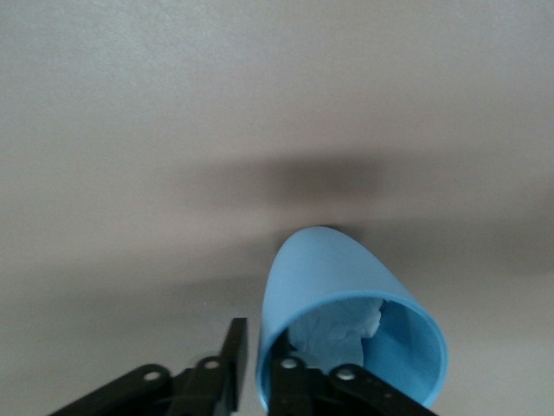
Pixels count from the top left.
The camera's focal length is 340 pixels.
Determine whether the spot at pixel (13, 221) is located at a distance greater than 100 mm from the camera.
yes

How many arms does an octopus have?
An octopus has eight arms.

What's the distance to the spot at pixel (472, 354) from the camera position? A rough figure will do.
276 mm

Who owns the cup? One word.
Unknown

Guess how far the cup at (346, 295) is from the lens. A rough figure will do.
128 mm

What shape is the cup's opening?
Round

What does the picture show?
A black gripper is at the rim of a tipped light blue cup with crumpled, pale material inside, on a plain greyish surface.

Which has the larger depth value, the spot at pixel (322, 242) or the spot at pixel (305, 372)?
the spot at pixel (322, 242)

